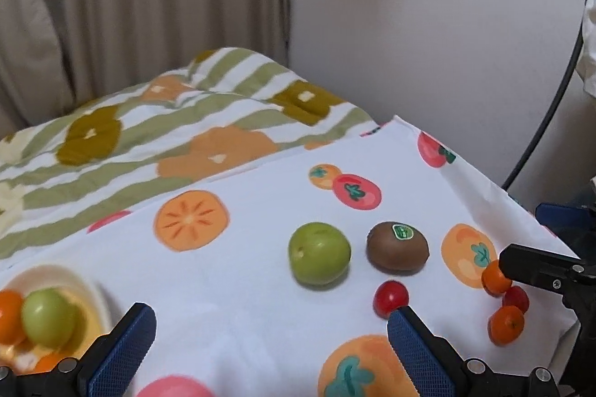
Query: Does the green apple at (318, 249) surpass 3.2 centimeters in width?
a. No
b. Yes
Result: b
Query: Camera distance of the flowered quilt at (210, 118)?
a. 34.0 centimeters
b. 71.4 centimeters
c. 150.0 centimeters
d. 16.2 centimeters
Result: b
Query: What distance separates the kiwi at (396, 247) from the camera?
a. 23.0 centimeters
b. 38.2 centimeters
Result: a
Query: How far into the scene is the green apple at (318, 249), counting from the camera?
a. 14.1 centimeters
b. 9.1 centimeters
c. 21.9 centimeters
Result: c
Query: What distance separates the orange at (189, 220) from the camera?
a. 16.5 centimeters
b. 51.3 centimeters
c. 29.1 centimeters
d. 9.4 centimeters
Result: c
